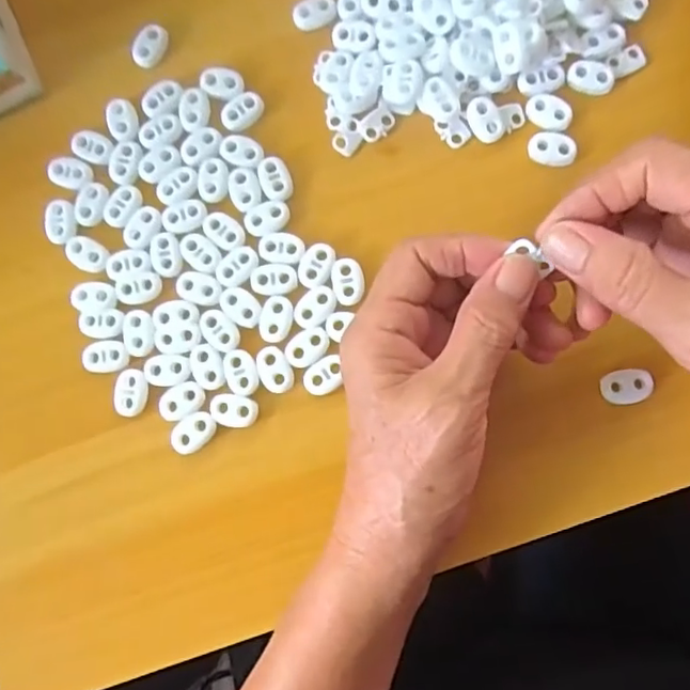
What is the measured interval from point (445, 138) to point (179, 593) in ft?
0.839

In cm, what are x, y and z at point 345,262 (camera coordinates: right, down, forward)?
(0.0, -4.0, 30.8)

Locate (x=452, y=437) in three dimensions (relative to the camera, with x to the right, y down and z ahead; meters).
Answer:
(0.038, 0.033, 0.227)

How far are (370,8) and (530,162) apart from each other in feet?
0.365

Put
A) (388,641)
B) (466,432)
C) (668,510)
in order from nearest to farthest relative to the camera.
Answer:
1. (466,432)
2. (388,641)
3. (668,510)

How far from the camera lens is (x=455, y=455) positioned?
229 millimetres

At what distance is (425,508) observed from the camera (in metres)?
0.234

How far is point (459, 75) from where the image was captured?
1.015ft

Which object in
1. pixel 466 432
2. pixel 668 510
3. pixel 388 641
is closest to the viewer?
pixel 466 432

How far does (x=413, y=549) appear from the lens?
9.43 inches

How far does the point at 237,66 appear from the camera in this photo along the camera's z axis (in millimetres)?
325

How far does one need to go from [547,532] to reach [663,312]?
0.129m

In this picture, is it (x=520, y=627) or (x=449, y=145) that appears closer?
(x=449, y=145)

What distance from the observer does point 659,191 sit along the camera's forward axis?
0.213 meters

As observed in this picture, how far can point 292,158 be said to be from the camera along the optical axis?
0.316 meters

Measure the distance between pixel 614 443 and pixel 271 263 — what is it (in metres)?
0.182

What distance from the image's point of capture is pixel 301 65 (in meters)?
0.322

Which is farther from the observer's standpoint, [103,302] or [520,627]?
[520,627]

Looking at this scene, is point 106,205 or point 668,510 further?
point 668,510

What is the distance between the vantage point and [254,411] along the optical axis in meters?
0.304

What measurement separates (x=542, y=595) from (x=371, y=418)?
276 mm

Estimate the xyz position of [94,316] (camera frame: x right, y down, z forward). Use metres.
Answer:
(-0.122, -0.014, 0.312)

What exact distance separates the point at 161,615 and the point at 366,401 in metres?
0.157
